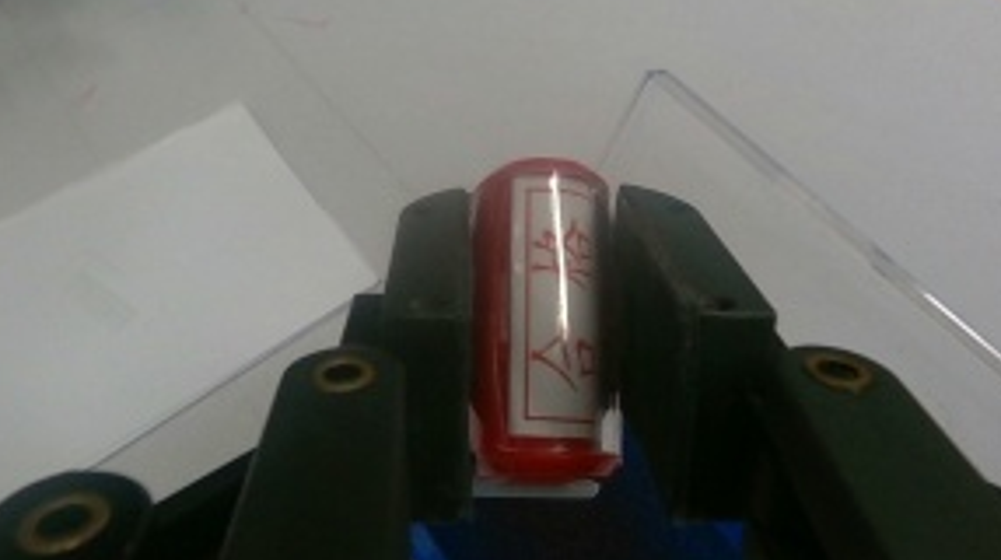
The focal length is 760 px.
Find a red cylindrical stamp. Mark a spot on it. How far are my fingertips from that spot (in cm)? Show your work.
Where the fingertips would meet: pixel (534, 253), depth ~ 11.2 cm
Red cylindrical stamp: pixel (540, 201), depth ~ 10.2 cm
Ahead = object depth - fingertip depth = 10.2 - 11.2 = -1.0 cm
Right of the fingertips ~ 0.0 cm
Down from the fingertips ~ -0.8 cm
Total distance = sqrt(ahead**2 + right**2 + down**2) = sqrt((-1.0)**2 + 0.0**2 + (-0.8)**2) = 1.3 cm
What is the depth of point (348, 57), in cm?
34.2
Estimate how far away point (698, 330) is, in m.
0.07
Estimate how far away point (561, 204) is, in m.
0.10
